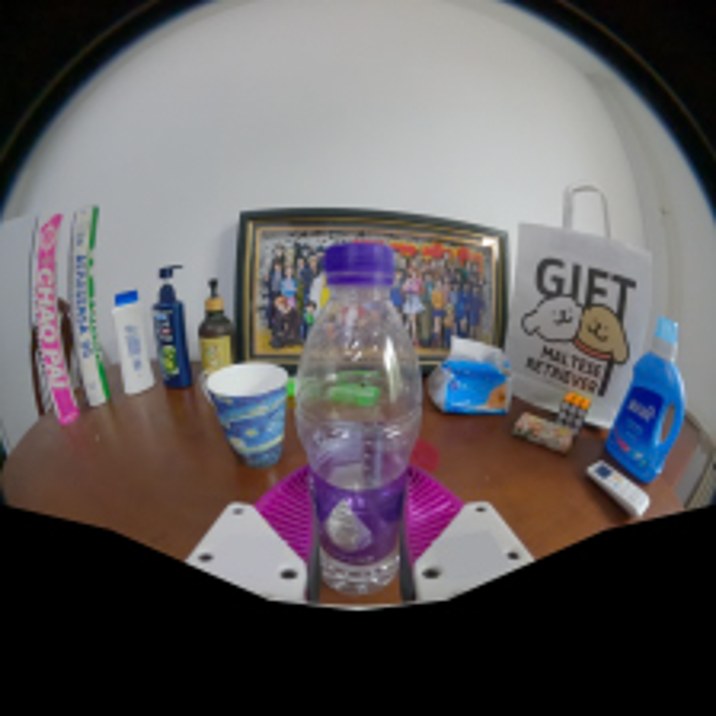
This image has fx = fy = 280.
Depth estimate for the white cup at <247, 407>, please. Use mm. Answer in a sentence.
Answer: Its depth is about 254 mm.
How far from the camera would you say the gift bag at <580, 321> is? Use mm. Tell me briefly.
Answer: 378 mm.
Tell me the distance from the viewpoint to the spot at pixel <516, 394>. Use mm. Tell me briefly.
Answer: Around 503 mm.
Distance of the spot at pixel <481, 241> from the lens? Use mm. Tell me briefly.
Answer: Estimated at 566 mm.
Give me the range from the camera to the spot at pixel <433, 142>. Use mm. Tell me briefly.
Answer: About 522 mm from the camera.
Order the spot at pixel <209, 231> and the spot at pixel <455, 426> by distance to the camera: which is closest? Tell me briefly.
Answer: Going with the spot at pixel <455, 426>.
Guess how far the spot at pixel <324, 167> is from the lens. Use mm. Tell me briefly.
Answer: Approximately 528 mm.
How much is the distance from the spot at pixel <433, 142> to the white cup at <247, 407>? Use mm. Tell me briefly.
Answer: 706 mm or so.
